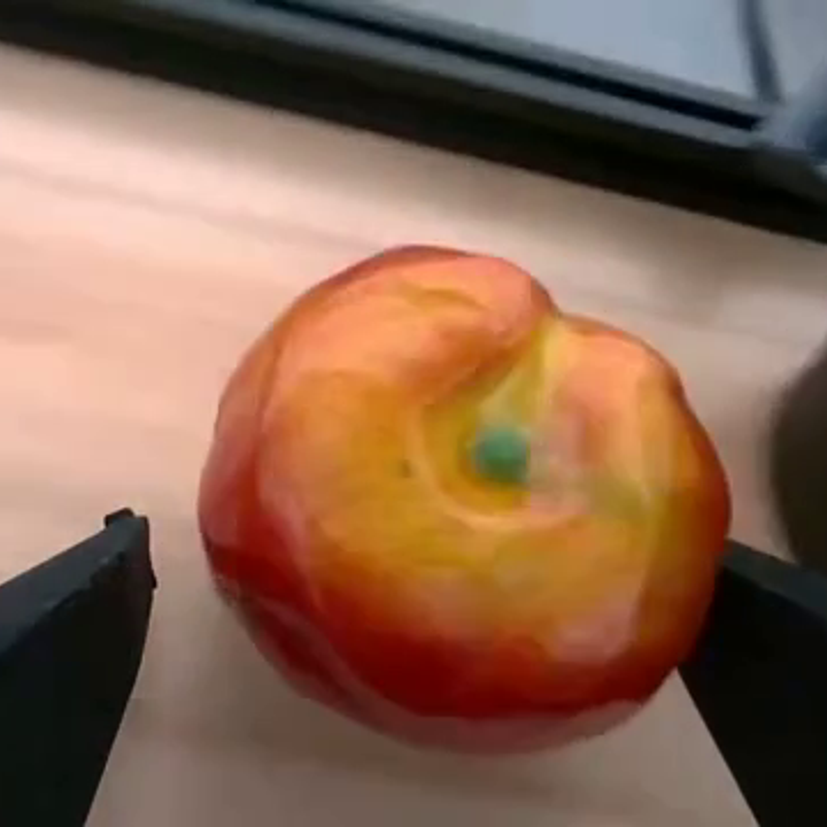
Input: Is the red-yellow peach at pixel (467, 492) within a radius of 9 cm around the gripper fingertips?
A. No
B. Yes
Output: B
